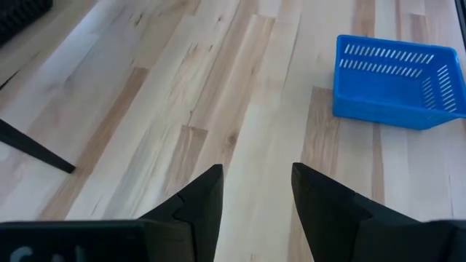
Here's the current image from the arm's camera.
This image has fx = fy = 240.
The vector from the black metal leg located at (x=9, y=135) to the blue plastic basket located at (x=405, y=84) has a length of 510 millimeters.
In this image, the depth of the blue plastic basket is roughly 362 millimeters.
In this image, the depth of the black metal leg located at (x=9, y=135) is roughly 229 millimeters.
